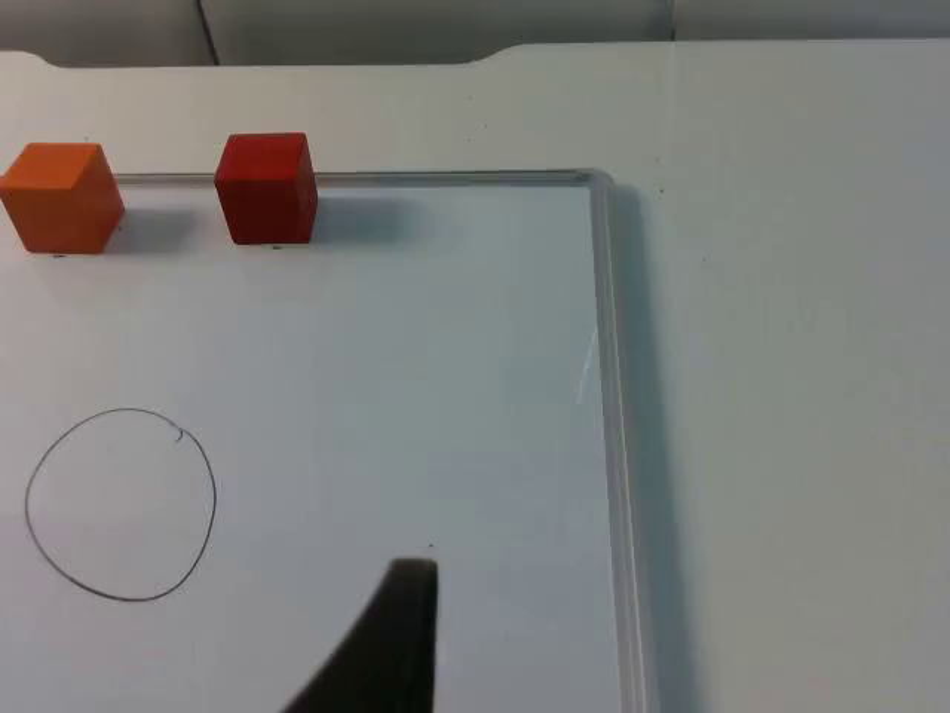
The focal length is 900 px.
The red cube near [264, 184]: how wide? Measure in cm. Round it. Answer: 6 cm
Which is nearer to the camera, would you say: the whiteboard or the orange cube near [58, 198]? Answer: The whiteboard
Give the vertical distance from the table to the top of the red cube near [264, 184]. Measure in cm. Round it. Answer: 6 cm
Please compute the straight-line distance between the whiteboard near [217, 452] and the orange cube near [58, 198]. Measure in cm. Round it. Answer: 20 cm
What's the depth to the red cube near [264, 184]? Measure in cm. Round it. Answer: 54 cm
